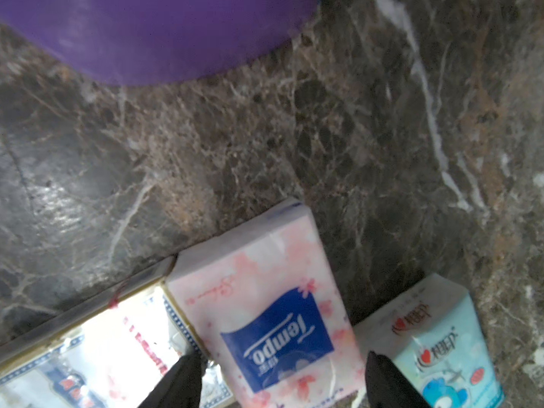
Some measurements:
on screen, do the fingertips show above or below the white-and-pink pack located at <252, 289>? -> below
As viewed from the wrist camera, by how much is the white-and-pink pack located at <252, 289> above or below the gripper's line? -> 1.3 inches up
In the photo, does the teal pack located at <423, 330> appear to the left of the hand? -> no
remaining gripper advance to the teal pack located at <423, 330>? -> 0.6 inches
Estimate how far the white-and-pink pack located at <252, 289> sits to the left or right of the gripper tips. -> 0.4 inches left
